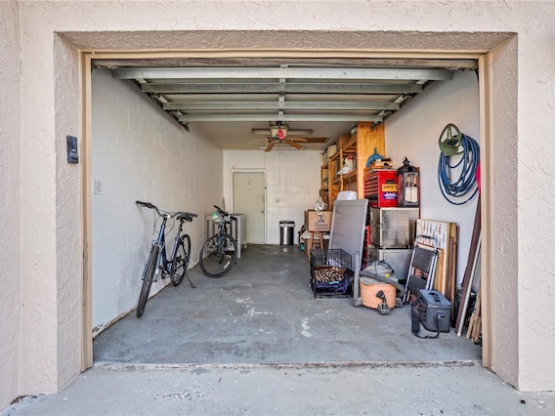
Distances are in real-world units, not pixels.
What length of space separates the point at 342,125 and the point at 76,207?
3.80 meters

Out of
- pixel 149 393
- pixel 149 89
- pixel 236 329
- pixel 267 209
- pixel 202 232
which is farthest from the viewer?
pixel 267 209

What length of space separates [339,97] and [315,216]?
2221mm

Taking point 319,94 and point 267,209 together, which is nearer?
point 319,94

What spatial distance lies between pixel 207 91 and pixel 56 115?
4.73ft

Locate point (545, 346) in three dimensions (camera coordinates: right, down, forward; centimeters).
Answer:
(140, 72, 134)

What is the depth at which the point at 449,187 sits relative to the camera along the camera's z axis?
2.39m

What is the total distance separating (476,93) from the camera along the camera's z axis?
6.95 feet

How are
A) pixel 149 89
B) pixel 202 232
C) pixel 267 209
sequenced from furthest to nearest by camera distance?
1. pixel 267 209
2. pixel 202 232
3. pixel 149 89

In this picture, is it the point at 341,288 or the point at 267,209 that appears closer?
the point at 341,288

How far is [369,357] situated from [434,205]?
1.80m

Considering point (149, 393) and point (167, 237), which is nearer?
point (149, 393)

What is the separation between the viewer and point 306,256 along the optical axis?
16.5 ft

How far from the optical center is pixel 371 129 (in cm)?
389

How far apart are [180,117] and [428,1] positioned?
3.03 metres

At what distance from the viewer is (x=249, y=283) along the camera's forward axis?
3299 mm

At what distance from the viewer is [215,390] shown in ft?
4.50

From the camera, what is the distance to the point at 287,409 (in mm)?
1235

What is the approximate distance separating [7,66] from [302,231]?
16.6 ft

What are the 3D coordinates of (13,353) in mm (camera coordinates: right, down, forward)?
(-1327, 733, 1298)

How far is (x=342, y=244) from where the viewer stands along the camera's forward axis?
3407 mm

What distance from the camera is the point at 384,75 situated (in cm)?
212

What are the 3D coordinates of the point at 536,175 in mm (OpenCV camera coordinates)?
(1336, -169, 1319)
